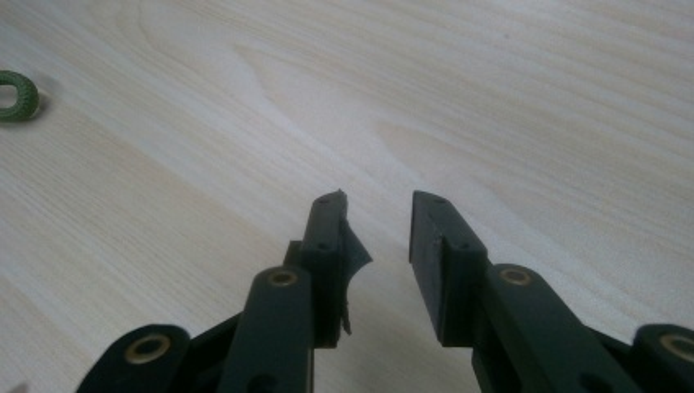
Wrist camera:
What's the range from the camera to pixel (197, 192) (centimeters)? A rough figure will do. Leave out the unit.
15
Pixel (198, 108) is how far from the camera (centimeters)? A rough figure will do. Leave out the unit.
16
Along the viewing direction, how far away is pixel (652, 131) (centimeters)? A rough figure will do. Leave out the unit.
12
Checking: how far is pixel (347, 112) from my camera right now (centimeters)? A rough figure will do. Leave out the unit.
15
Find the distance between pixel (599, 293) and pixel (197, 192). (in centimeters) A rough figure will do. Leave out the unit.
15
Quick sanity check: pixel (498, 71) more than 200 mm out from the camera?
no
